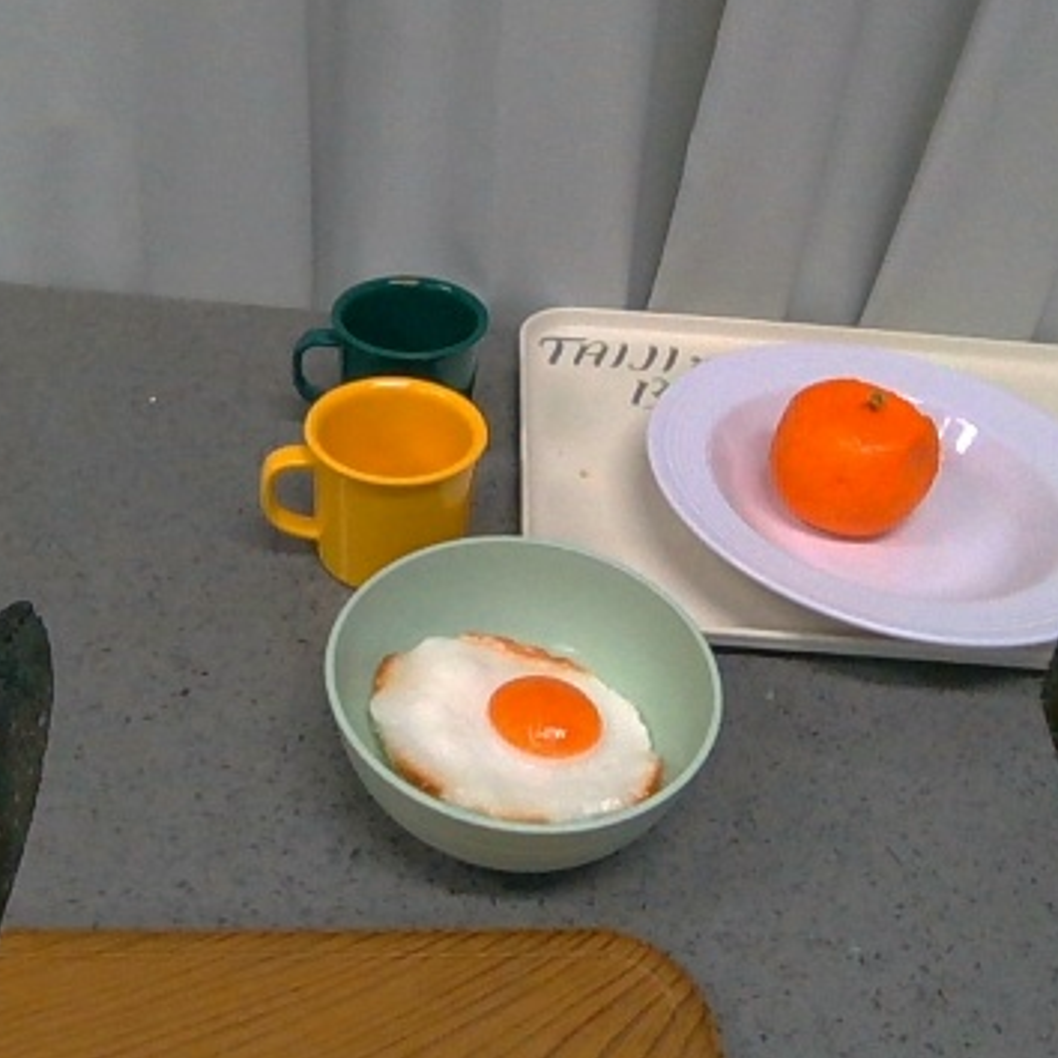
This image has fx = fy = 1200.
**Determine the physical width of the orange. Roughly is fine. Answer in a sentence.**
Side to side, the width of the orange is about 0.07 m.

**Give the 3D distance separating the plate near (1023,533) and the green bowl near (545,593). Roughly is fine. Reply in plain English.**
Straight-line distance, the plate near (1023,533) to the green bowl near (545,593): 0.26 m.

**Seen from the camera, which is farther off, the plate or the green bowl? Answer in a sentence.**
Of the pair the plate and the green bowl, the one farther out is the plate.

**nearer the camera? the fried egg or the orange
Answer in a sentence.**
When the fried egg and the orange are compared by distance to the camera, the closer is the fried egg.

